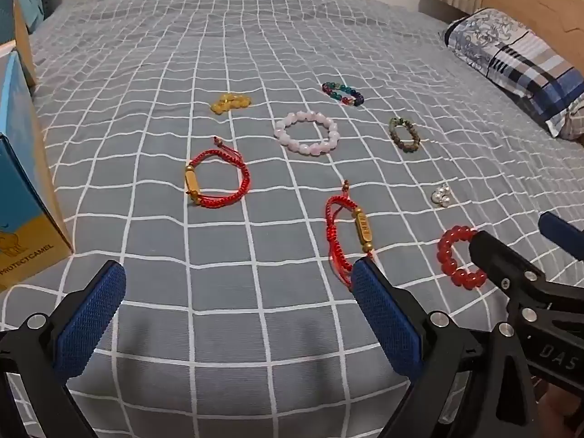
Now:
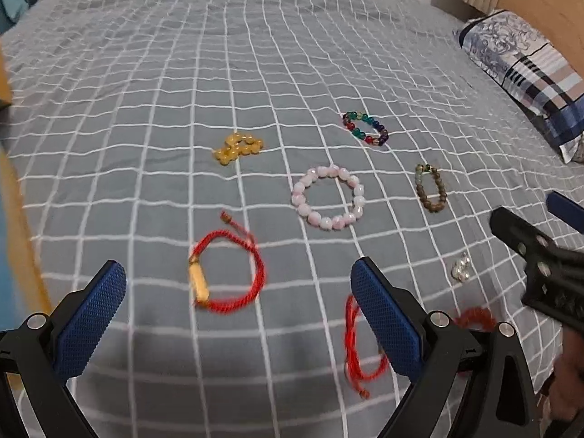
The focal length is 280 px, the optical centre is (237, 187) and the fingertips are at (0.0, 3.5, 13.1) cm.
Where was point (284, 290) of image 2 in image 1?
[267, 192]
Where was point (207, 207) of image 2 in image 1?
[202, 137]
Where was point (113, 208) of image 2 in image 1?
[125, 139]
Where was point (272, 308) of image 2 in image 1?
[255, 207]
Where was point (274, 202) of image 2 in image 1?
[259, 134]
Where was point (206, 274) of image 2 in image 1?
[199, 180]
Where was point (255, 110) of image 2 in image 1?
[246, 81]
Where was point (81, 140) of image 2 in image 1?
[98, 103]
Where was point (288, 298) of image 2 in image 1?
[271, 199]
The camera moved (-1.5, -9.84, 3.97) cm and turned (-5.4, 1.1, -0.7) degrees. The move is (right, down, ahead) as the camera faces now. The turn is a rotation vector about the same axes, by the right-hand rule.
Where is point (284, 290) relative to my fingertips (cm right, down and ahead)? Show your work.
Match in image 1: (267, 192)
Lens distortion: small
With the camera's turn undone = (267, 192) rotated by (5.4, -1.1, 0.7) degrees = (262, 166)
Parallax in y = 166 − 290 = -124 px
Pixels from centre = 166 − 187 = -21 px
Depth = (focal length × move down − pixels from centre × move ahead) ÷ parallax = (280 × (-9.84) − (-21) × 3.97) ÷ (-124) = (-2755.2 − (-83.37)) ÷ (-124) = -2671.83 ÷ (-124) = 21.5 cm
Right of the camera ≈ 3.8 cm
Down from the camera ≈ 8.4 cm
Offset = (right, down, depth) − fingertips = (3.8, 8.4, 21.5) − (0.0, 3.5, 13.1) = (3.8, 4.9, 8.4) cm
Between the fingers? no
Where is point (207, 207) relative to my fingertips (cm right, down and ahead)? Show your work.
Match in image 1: (202, 137)
Lens distortion: small
With the camera's turn undone = (202, 137) rotated by (5.4, -1.1, 0.7) degrees = (196, 109)
Parallax in y = 109 − 207 = -98 px
Pixels from centre = 109 − 187 = -78 px
Depth = (focal length × move down − pixels from centre × move ahead) ÷ parallax = (280 × (-9.84) − (-78) × 3.97) ÷ (-98) = (-2755.2 − (-309.66)) ÷ (-98) = -2445.54 ÷ (-98) = 25.0 cm
Right of the camera = (x − centre x) × depth ÷ focal length = (207 − 237) × 25.0 ÷ 280 = -2.7 cm
Down from the camera = (y − centre y) × depth ÷ focal length = (207 − 187) × 25.0 ÷ 280 = 1.8 cm
Offset = (right, down, depth) − fingertips = (-2.7, 1.8, 25.0) − (0.0, 3.5, 13.1) = (-2.7, -1.7, 11.9) cm
Between the fingers? no
